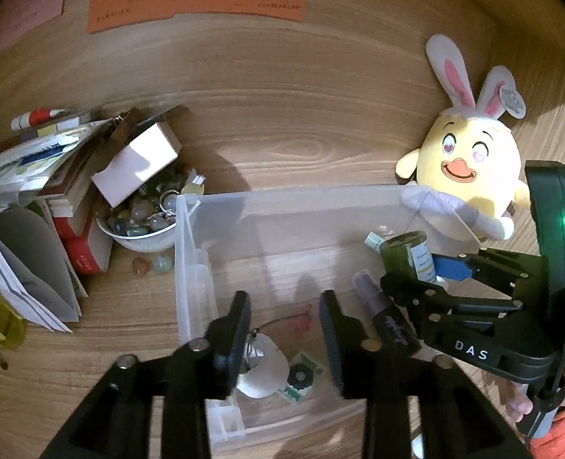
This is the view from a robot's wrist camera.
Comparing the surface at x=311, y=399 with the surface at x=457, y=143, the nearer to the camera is the surface at x=311, y=399.
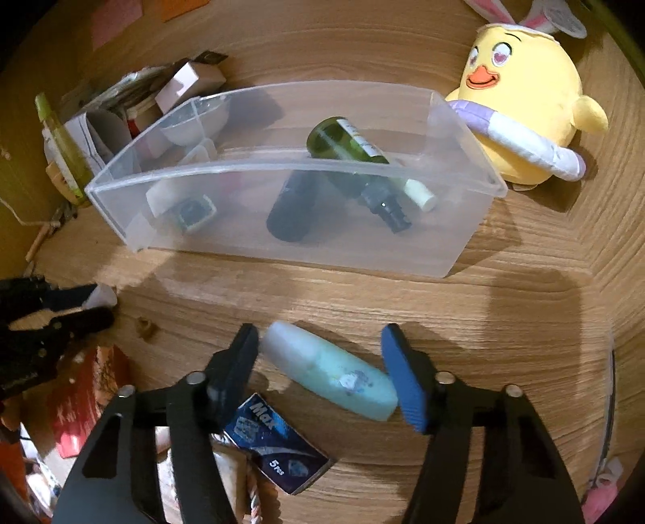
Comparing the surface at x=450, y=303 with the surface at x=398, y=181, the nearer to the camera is the surface at x=398, y=181.
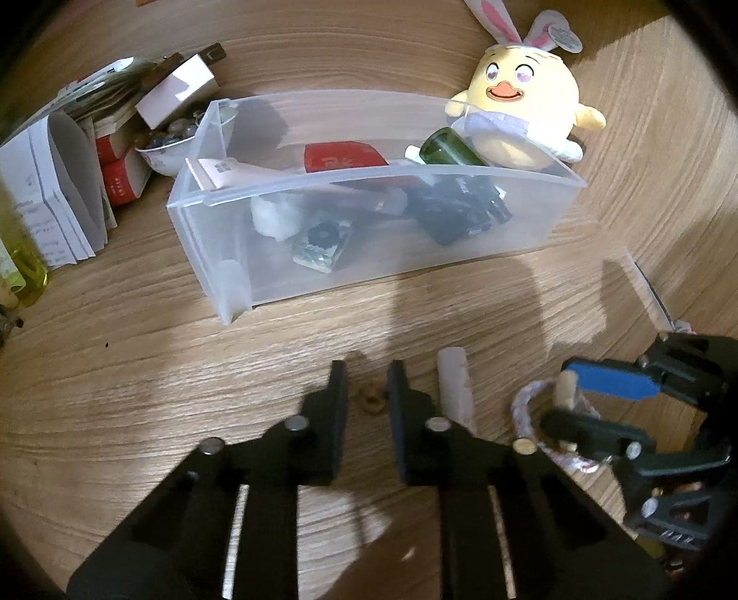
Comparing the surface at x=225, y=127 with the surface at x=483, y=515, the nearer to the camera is the surface at x=483, y=515.
